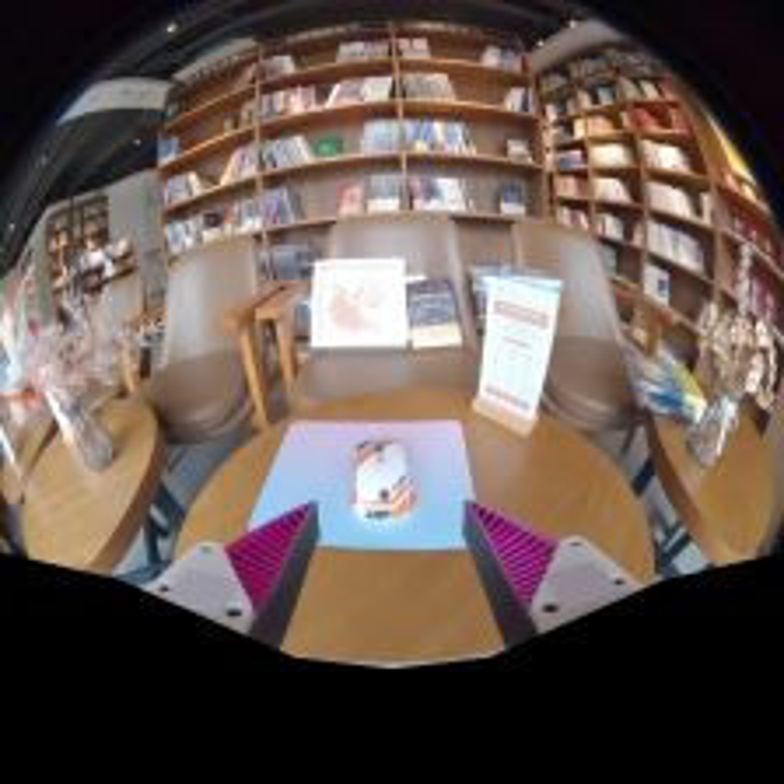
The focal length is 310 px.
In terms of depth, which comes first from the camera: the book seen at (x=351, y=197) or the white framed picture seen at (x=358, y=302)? the white framed picture
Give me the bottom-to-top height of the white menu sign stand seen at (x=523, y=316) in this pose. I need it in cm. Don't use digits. twenty-one centimetres
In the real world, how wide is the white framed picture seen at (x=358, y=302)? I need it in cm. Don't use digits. twenty-seven centimetres
